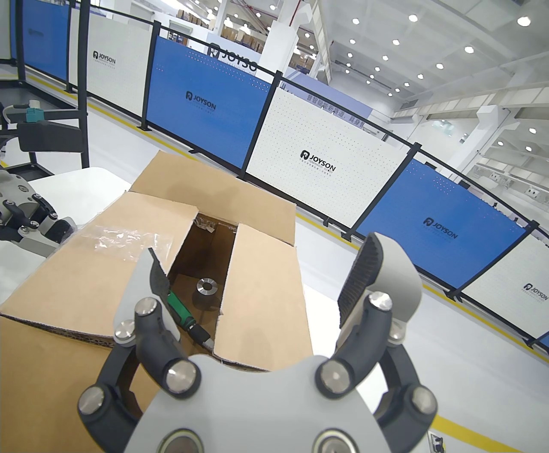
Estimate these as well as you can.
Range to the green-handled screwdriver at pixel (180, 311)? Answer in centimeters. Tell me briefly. That's 35.3 cm.
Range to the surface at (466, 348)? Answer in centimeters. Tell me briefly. That's 176.5 cm.
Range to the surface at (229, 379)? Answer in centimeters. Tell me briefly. That's 5.7 cm.
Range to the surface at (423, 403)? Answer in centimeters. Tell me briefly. That's 6.0 cm.
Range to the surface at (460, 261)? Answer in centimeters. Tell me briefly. That's 225.0 cm.
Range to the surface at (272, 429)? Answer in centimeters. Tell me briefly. That's 4.7 cm.
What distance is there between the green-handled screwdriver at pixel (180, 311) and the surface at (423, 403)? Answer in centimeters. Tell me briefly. That's roughly 36.4 cm.
